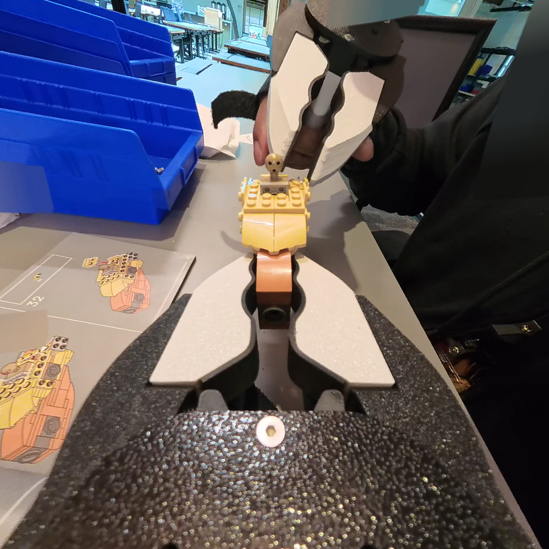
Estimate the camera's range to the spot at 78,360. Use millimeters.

156 millimeters.

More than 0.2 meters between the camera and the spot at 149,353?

No.

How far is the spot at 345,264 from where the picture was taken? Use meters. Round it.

0.28 meters.

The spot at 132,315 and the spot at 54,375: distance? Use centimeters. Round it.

6 centimeters.

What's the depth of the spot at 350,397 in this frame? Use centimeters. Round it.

6 centimeters.

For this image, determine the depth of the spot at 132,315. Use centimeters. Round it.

19 centimeters.

